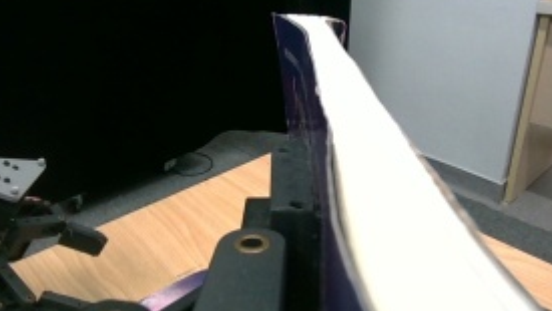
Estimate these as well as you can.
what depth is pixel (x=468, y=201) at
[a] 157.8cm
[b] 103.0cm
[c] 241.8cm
a
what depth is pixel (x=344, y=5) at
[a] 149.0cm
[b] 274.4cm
a
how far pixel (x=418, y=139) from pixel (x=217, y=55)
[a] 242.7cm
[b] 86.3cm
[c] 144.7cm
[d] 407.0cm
b
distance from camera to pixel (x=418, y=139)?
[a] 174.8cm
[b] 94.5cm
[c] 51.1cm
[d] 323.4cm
a
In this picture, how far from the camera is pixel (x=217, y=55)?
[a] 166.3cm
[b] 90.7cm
a
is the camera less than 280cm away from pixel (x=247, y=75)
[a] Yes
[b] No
a
